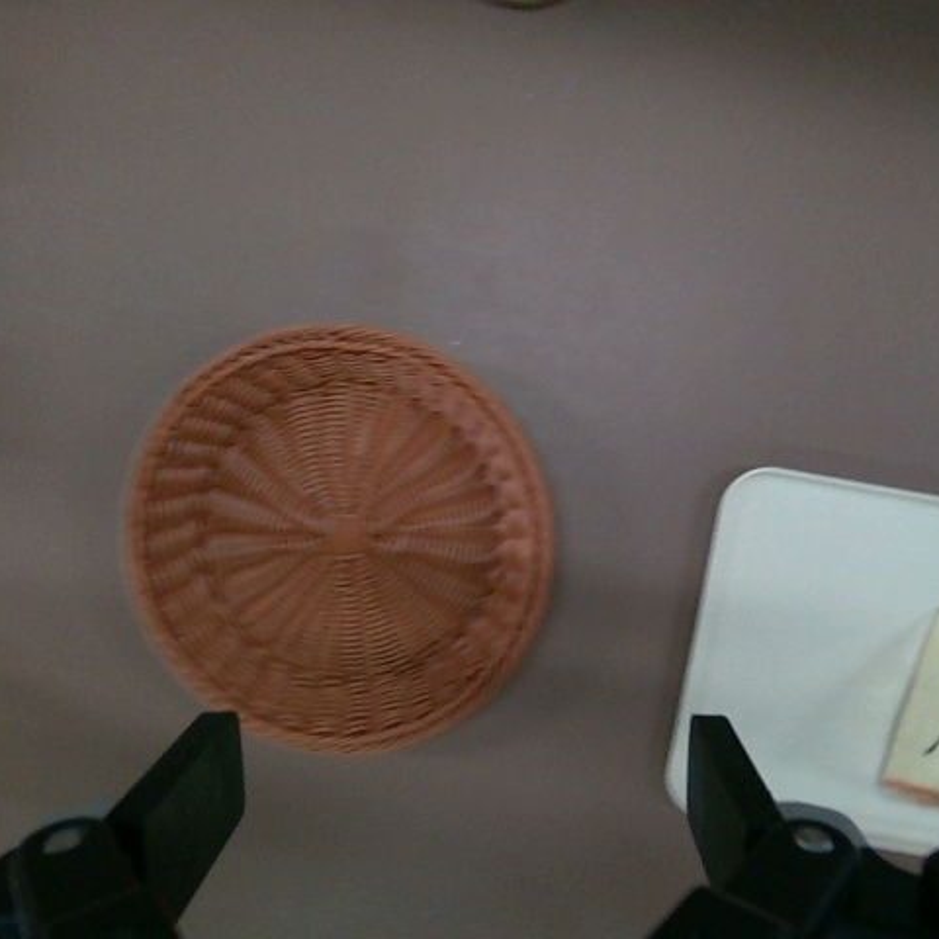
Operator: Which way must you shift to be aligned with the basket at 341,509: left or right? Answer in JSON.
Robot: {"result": "left"}
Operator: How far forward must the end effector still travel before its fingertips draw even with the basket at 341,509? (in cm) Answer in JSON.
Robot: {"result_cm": 38.5}
